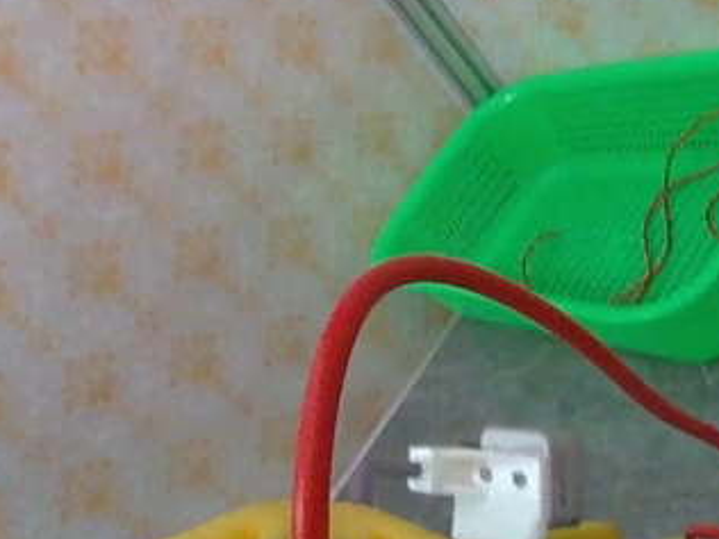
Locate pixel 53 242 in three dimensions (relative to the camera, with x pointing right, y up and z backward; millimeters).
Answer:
(-253, 23, -724)

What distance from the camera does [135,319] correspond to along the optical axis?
0.770 m

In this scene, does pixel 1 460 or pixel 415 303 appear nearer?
pixel 1 460

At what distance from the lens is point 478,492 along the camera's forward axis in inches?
15.89

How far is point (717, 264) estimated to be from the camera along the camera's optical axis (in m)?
0.559

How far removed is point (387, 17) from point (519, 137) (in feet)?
0.592

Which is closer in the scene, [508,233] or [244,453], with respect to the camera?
[244,453]

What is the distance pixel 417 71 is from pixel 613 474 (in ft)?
1.493

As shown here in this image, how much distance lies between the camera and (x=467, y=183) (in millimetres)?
894

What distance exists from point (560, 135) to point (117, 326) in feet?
1.529

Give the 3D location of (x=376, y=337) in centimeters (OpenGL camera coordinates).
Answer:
(1.6, -6.8, -90.3)

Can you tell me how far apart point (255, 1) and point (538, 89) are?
0.935ft

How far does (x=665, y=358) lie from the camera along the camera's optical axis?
0.657m

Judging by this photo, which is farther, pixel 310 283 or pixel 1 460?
pixel 310 283

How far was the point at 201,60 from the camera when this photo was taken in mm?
778

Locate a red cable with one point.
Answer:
[337, 355]

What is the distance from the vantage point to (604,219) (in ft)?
2.667

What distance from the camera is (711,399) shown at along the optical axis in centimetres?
62.0
